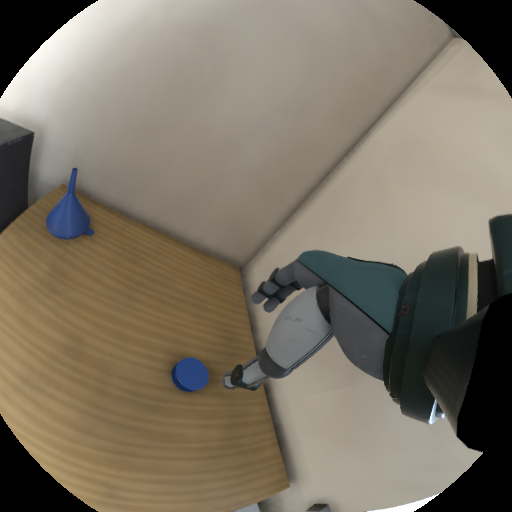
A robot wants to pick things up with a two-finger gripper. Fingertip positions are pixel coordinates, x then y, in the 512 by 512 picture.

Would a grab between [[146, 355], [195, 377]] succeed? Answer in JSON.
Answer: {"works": false, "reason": "finger_hits_object"}

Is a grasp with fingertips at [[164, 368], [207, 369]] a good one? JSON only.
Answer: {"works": true}

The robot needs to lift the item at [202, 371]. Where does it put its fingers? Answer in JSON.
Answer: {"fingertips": [[175, 356], [201, 394]]}

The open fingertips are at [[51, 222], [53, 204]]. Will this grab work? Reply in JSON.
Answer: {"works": false, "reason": "slips"}

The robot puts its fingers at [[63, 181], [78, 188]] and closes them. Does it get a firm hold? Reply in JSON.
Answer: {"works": true}

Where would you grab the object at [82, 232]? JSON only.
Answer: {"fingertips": [[60, 196], [77, 178]]}

